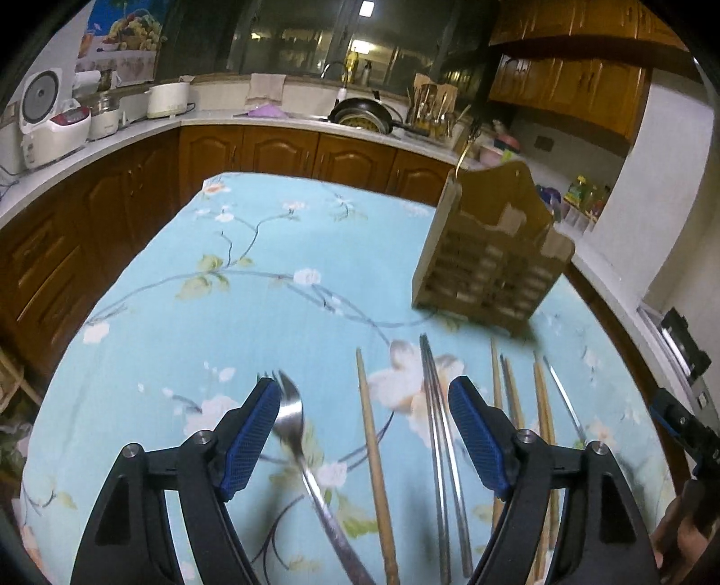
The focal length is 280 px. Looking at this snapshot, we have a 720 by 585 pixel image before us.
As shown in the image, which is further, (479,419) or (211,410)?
(211,410)

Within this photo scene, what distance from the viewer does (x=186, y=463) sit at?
6.0cm

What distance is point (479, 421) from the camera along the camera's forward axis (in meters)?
0.085

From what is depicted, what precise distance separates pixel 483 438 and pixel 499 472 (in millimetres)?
15

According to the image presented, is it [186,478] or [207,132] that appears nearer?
[186,478]

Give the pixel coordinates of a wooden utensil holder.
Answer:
[492,251]

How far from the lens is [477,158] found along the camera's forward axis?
133.6 centimetres

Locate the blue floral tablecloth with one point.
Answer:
[251, 251]

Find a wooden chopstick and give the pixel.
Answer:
(372, 445)

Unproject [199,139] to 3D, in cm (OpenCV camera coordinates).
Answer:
(-72.7, -76.3, 93.6)

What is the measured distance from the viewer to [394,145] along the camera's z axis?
1029mm

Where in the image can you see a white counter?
(113, 139)

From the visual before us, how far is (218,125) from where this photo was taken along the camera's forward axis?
0.909 metres

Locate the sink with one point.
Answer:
[300, 116]

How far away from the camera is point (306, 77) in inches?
52.09

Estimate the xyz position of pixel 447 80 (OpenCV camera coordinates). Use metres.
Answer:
(0.538, -1.475, 1.312)

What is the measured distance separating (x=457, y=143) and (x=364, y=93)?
667 millimetres

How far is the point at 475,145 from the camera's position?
1.296m

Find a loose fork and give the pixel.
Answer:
(293, 417)

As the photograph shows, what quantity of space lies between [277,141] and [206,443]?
1233 mm

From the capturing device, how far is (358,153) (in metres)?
1.050

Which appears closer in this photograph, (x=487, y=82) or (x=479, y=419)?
(x=479, y=419)

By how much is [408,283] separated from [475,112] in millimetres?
1827
